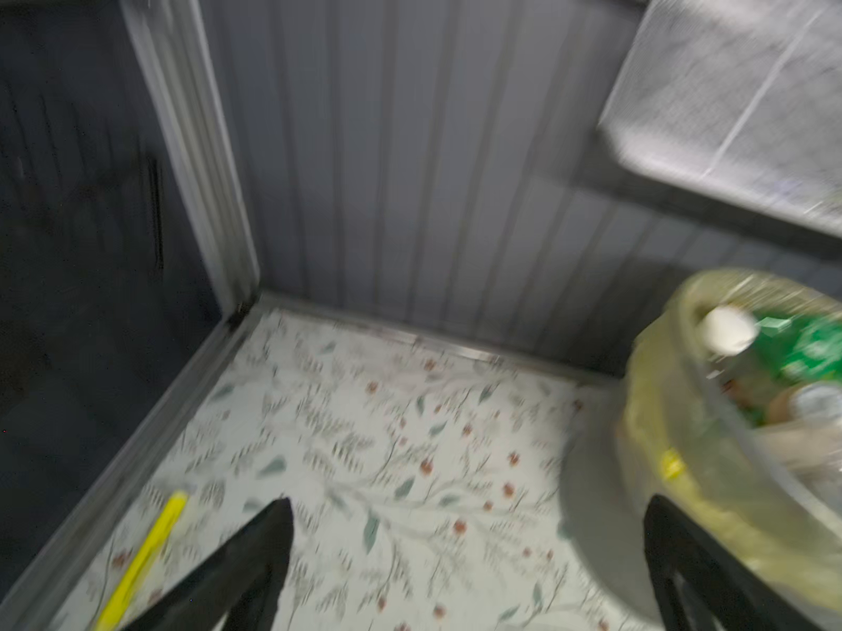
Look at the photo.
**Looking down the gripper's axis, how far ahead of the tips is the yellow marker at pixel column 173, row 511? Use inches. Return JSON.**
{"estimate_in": 6.4}

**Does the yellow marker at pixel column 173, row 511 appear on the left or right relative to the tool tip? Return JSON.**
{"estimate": "left"}

